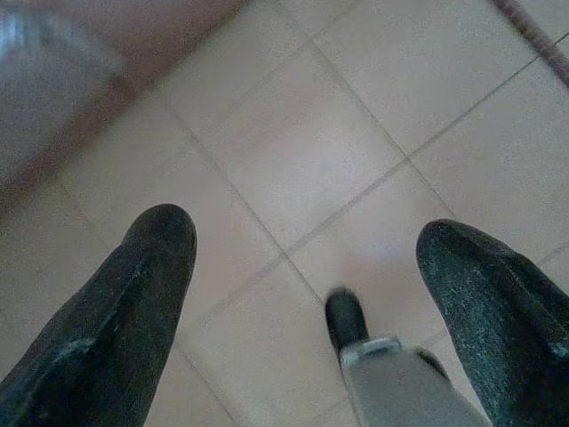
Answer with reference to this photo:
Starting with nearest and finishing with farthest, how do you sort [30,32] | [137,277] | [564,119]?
1. [137,277]
2. [30,32]
3. [564,119]

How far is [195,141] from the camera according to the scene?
730mm

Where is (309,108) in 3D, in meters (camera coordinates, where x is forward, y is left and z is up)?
(0.695, -0.048, 0.203)

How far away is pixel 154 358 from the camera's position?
0.242 ft

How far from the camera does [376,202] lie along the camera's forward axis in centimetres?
67.9

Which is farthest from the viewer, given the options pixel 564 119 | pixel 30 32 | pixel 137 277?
pixel 564 119

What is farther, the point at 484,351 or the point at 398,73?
the point at 398,73

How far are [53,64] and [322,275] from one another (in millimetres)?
563

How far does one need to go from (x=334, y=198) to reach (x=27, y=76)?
0.53m

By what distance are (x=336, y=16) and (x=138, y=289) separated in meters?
0.74

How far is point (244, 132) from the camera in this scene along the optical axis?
28.10 inches

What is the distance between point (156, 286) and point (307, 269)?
635 millimetres

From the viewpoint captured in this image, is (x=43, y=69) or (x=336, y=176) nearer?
(x=43, y=69)

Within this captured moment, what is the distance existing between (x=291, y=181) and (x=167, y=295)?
62.7 cm

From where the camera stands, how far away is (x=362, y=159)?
68.2 centimetres

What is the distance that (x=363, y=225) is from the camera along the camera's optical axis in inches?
26.85

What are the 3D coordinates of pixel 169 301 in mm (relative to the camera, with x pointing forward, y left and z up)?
(81, 26, -20)

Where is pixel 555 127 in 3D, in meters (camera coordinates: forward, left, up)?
(0.637, -0.487, 0.153)

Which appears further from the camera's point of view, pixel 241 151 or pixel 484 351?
pixel 241 151

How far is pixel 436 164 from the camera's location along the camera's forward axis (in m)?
0.66

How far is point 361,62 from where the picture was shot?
68.0 cm

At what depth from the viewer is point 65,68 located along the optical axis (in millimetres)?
549

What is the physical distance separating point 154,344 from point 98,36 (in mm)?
608
